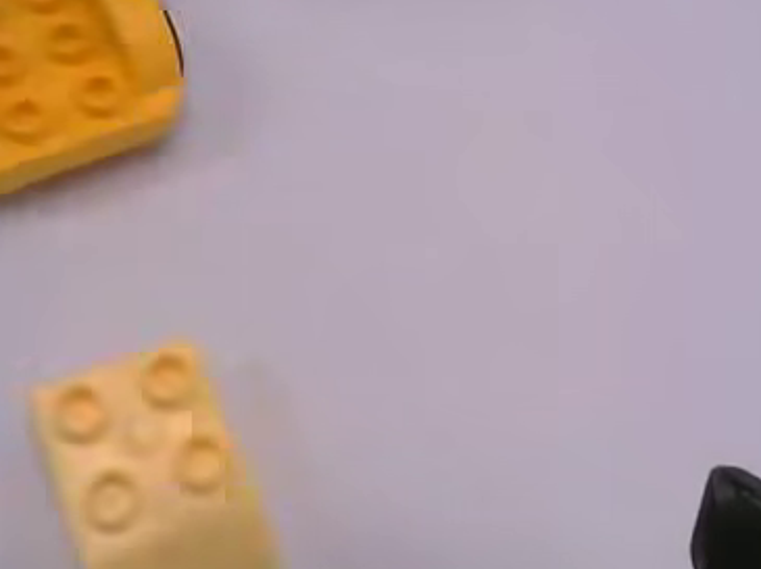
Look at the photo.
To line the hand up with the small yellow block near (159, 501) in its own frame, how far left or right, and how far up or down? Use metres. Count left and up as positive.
0.024, -0.031
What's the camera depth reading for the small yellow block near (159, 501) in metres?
0.139
